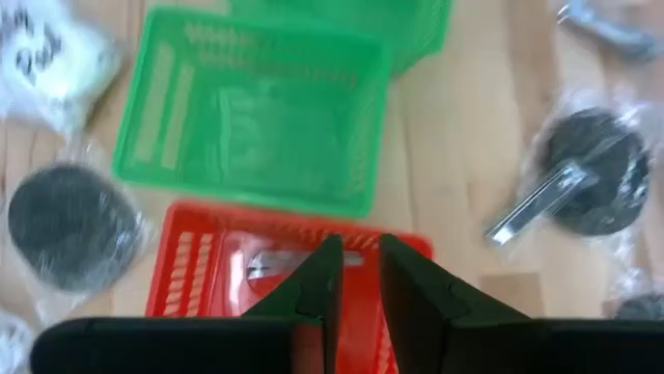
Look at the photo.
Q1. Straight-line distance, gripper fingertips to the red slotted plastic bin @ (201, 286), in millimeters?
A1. 164 mm

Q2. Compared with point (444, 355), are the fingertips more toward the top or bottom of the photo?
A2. Top

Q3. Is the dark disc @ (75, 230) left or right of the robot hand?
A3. Left

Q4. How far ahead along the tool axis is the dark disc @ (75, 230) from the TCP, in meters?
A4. 0.111 m

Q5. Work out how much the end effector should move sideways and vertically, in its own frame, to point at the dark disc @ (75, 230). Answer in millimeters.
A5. Left: 191 mm; down: 50 mm

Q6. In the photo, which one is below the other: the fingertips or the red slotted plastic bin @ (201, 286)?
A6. The red slotted plastic bin @ (201, 286)

